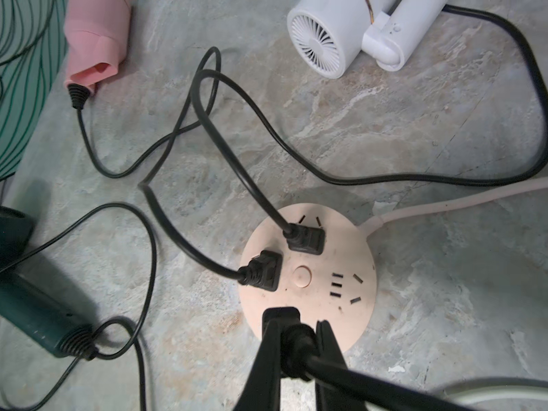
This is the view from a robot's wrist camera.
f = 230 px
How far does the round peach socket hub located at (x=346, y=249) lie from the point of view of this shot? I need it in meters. 0.167 meters
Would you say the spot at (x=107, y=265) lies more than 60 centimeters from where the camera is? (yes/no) no
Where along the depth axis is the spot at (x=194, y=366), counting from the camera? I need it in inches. 8.9 inches
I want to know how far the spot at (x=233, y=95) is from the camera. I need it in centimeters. 27.8 centimeters
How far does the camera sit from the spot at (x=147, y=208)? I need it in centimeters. 28.9 centimeters
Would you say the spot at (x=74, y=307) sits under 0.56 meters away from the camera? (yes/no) yes
